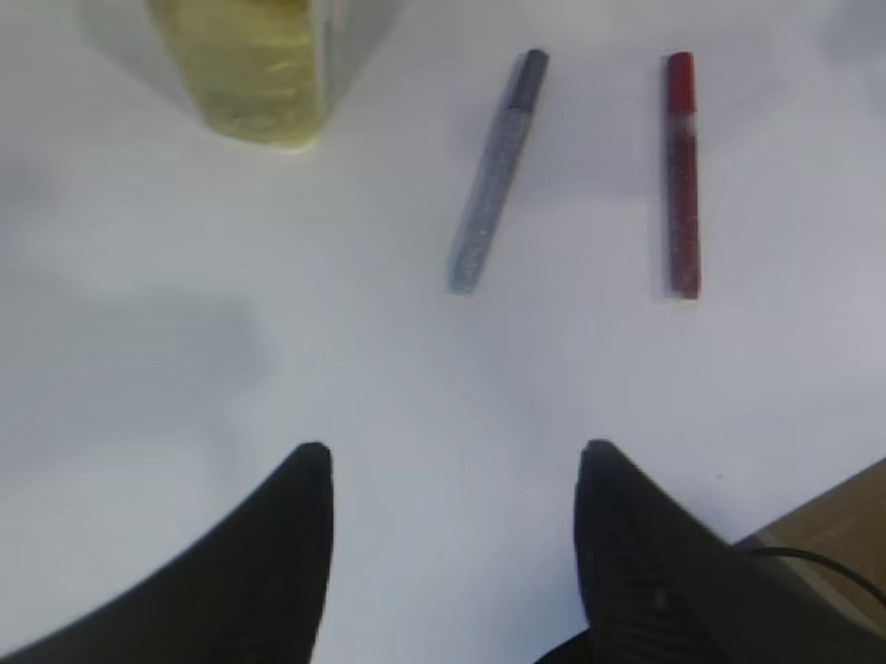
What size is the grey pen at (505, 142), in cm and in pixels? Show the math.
True size ≈ 13.3 cm
Opposite edges: (456, 294), (536, 50)
Size in the image = sqrt((536 - 456)^2 + (294 - 50)^2) = 257 px
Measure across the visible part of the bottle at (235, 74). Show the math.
True size ≈ 5.4 cm
Opposite edges: (182, 74), (317, 74)
Size in the image = 317 - 182 = 135 px
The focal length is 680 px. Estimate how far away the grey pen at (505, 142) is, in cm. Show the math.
Depth = focal length * true size / size in the image = 680 * 13.3 / 257 = 35.2 cm
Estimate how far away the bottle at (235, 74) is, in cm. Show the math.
Depth = focal length * true size / size in the image = 680 * 5.4 / 135 = 27.2 cm
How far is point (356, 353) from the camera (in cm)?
32.9
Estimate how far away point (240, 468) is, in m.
0.315
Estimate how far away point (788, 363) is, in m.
0.362
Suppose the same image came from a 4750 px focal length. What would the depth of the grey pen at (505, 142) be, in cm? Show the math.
Depth = focal length * true size / size in the image = 4750 * 13.3 / 257 = 245.8 cm
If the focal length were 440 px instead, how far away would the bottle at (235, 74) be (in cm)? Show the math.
Depth = focal length * true size / size in the image = 440 * 5.4 / 135 = 17.6 cm
